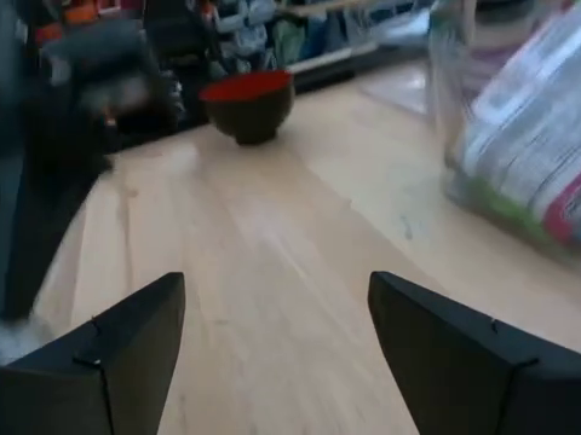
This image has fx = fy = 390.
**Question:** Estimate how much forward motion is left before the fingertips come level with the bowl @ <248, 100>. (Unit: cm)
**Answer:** Roughly 34.7 cm.

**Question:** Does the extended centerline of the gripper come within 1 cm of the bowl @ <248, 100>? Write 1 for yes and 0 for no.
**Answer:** 0

